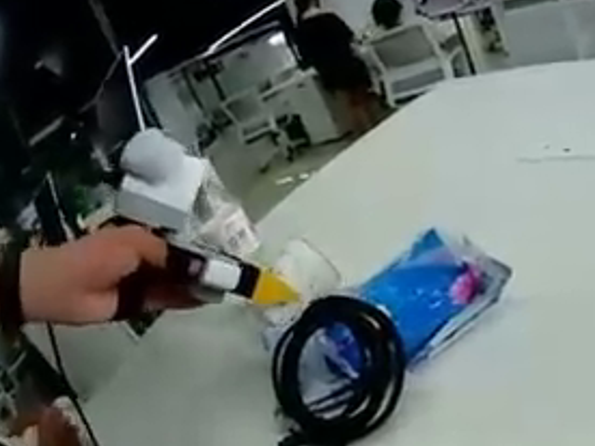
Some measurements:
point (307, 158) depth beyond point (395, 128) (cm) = 361
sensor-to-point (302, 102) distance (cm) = 466
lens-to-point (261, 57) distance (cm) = 572
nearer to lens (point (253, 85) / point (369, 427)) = point (369, 427)
